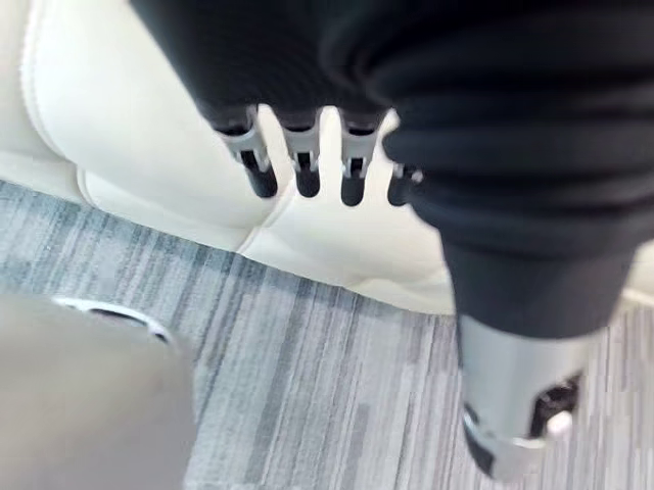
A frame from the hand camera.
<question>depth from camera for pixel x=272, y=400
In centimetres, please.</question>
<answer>about 58.4 centimeters</answer>
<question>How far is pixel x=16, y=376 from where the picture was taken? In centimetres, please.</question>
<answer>about 13.4 centimeters</answer>
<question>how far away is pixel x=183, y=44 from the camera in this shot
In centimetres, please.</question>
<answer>about 6.1 centimeters</answer>
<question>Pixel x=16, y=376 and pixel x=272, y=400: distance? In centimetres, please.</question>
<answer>about 50.2 centimeters</answer>
